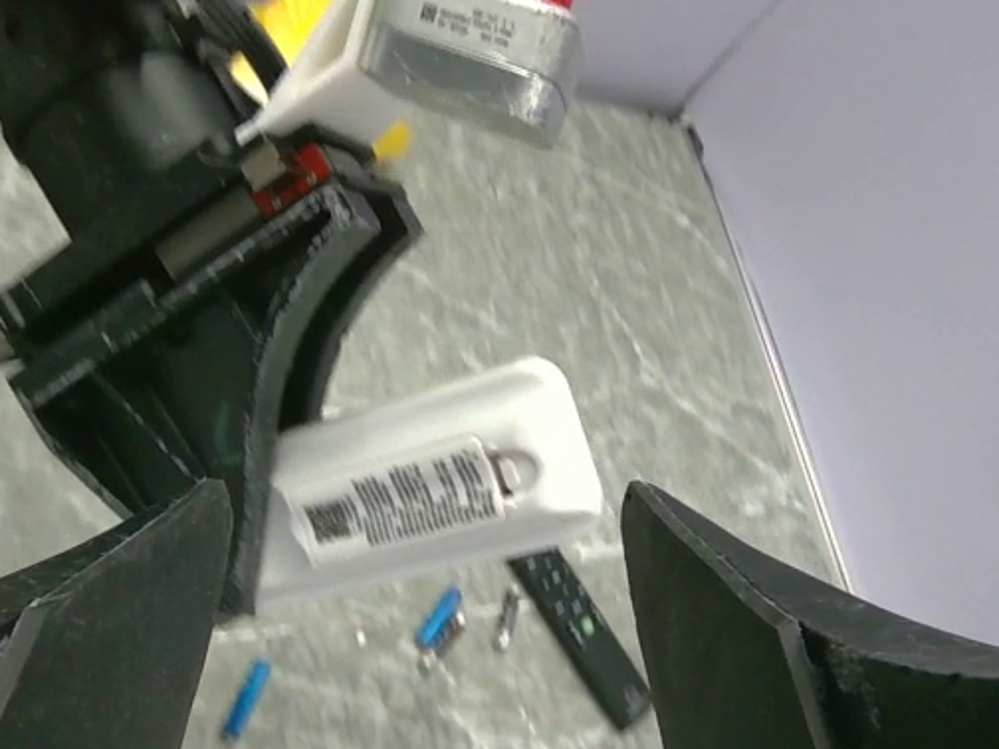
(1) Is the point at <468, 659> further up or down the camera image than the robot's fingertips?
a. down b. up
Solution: a
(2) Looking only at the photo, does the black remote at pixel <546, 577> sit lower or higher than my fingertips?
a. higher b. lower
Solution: b
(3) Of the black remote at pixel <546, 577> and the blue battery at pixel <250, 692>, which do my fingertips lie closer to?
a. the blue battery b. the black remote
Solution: a
